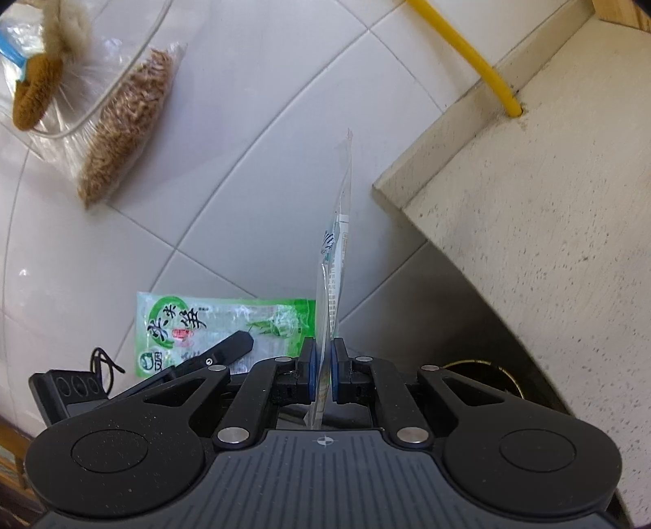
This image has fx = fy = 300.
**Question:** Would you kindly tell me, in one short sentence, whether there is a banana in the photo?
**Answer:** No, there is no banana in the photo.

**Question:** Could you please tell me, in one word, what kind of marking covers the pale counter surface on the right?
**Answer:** Speckles

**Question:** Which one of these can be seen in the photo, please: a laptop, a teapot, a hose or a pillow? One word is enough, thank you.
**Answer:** Hose

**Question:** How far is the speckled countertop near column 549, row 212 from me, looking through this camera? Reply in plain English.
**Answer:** 0.187 metres or so.

